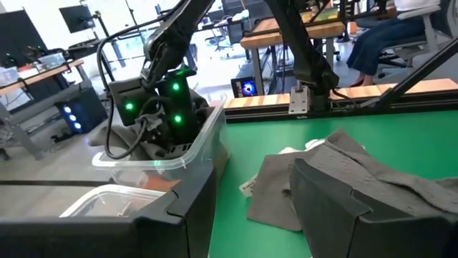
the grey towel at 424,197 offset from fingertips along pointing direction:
5.8 inches
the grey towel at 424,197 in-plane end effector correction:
9.1 inches to the right, 4.8 inches down
